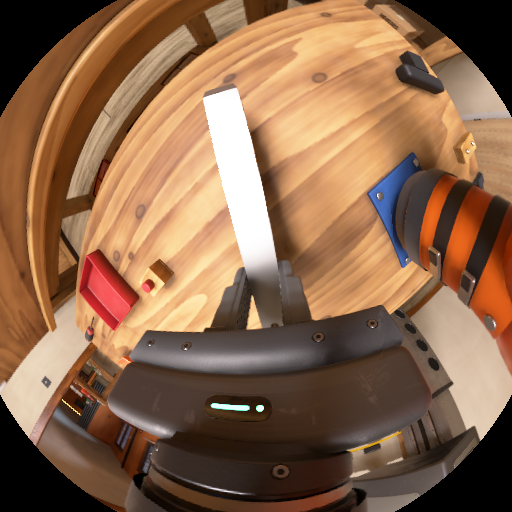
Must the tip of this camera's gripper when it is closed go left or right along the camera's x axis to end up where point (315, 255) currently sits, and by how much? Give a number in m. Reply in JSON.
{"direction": "right", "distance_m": 0.068}

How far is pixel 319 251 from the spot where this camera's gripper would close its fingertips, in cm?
9.8

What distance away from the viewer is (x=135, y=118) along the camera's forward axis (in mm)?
477

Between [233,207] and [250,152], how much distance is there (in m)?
0.039

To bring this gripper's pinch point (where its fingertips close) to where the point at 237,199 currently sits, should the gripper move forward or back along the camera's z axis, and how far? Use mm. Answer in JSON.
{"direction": "back", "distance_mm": 39}

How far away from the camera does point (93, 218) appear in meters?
0.215

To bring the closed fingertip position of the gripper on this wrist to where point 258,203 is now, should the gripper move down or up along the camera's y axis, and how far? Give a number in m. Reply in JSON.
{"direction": "up", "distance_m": 0.050}

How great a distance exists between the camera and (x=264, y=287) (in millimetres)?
139

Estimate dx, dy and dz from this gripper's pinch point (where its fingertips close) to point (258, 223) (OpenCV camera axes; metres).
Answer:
(-0.006, -0.038, -0.033)

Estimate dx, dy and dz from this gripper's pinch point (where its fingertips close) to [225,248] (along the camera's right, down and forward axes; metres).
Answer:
(-0.047, -0.025, 0.070)

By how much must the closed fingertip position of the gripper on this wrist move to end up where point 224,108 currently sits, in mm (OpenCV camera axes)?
(-29, -114, -64)

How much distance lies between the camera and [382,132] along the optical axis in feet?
0.468

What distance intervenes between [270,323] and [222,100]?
0.186m

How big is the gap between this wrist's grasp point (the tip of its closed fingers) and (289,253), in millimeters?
77

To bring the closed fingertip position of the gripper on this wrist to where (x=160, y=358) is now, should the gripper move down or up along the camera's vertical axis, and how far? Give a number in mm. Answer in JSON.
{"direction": "down", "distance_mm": 26}

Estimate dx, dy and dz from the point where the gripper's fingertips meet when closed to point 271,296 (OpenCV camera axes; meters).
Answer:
(0.005, 0.018, -0.010)

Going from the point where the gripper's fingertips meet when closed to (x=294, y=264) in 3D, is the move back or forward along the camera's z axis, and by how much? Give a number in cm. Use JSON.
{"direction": "forward", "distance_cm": 7.2}

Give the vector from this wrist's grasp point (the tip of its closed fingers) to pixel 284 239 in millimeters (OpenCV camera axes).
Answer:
(27, -36, 60)

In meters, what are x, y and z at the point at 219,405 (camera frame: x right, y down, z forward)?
(-0.010, 0.041, 0.035)

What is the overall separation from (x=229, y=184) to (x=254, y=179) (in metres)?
0.017
